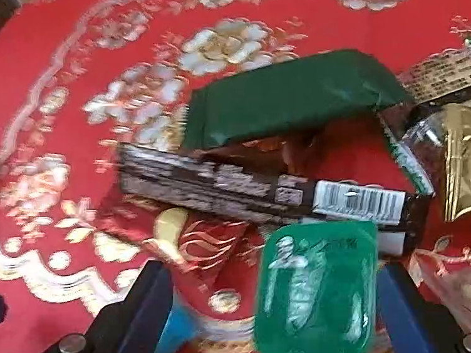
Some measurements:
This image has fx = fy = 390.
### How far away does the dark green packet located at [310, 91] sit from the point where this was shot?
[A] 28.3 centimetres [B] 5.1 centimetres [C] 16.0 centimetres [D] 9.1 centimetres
[C]

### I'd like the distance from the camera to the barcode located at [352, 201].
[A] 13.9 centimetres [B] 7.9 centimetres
[A]

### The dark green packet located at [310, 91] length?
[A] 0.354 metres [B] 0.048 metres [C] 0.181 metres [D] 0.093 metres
[D]

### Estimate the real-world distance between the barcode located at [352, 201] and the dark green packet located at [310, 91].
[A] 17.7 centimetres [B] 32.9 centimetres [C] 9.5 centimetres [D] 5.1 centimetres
[D]

